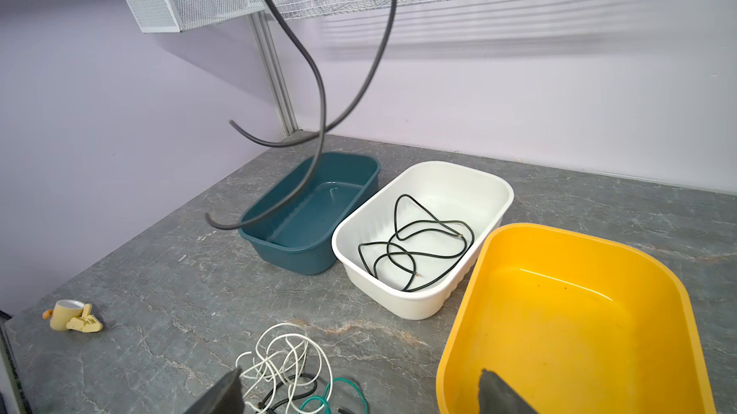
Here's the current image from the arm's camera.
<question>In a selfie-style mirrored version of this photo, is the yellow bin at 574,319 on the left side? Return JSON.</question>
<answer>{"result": "yes"}</answer>
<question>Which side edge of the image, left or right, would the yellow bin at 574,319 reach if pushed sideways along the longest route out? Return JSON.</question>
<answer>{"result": "left"}</answer>
